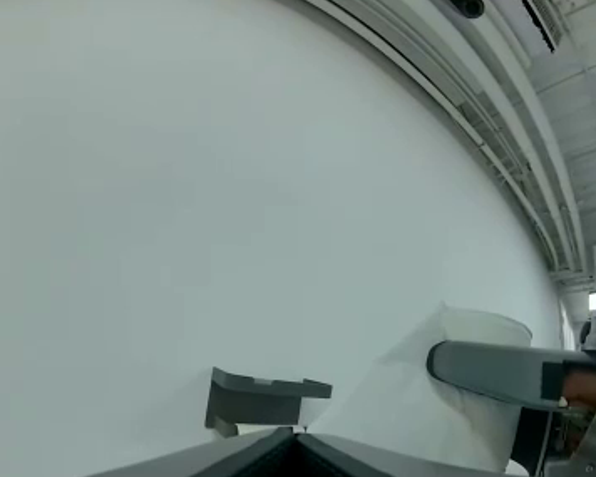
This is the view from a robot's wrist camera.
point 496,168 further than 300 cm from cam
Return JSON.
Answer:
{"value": false}
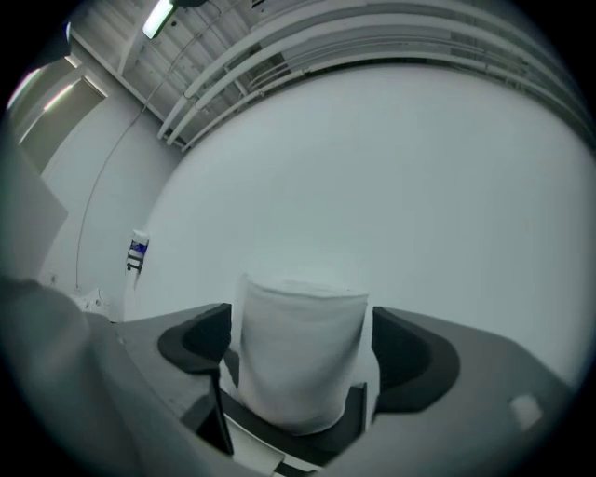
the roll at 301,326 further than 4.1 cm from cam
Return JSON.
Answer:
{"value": true}
